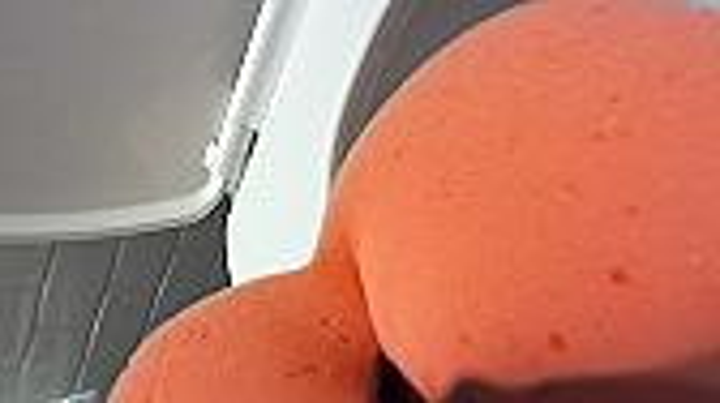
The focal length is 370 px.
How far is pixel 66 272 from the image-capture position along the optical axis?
56.0 cm

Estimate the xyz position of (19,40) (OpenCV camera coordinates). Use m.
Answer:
(-0.227, -0.113, 0.255)

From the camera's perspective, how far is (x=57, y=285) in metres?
0.563

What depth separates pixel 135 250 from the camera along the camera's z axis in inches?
23.77

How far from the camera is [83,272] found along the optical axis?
0.576 m

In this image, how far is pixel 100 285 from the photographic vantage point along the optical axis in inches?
23.61

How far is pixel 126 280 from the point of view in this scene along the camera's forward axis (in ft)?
2.035

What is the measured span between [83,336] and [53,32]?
0.553 m

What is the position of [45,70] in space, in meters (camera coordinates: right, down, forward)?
(-0.222, -0.098, 0.270)

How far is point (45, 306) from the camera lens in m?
0.566

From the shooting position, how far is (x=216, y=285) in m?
0.731

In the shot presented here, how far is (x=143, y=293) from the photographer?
0.650 meters

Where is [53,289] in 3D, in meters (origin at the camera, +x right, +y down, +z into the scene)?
(-0.448, 0.128, 0.561)

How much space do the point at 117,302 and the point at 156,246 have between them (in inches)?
4.71
